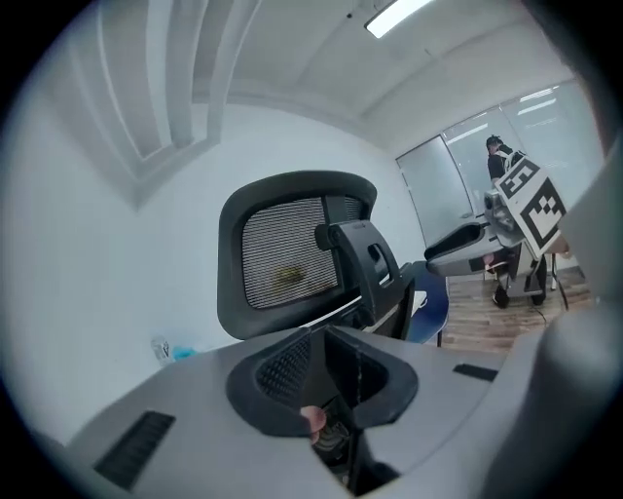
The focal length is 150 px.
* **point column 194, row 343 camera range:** 530 mm.
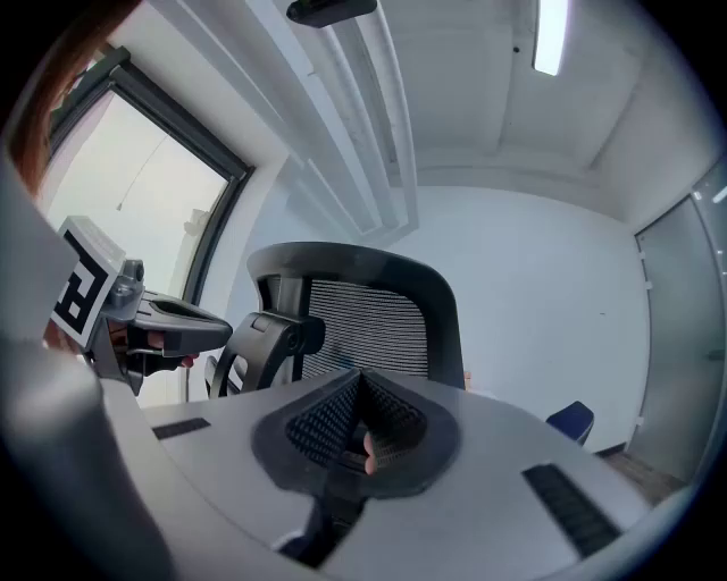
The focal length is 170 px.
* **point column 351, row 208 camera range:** 1064 mm.
